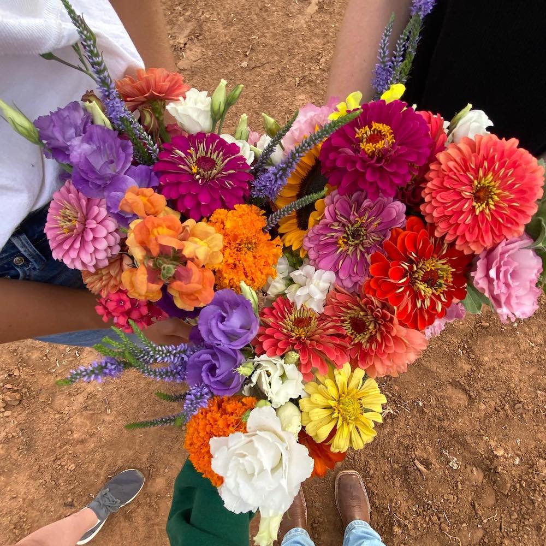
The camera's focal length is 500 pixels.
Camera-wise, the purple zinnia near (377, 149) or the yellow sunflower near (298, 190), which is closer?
The nearer one is the purple zinnia.
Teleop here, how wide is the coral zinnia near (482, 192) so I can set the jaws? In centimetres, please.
Maybe 9.3cm.
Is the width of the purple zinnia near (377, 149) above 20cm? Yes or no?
No
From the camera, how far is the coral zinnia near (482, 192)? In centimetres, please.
I'd say 39.2cm.
